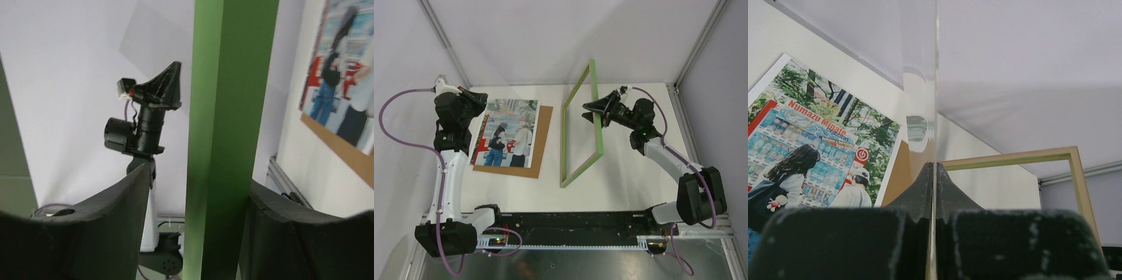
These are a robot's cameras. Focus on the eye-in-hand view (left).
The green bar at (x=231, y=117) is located seven centimetres from the end effector's fingertips.
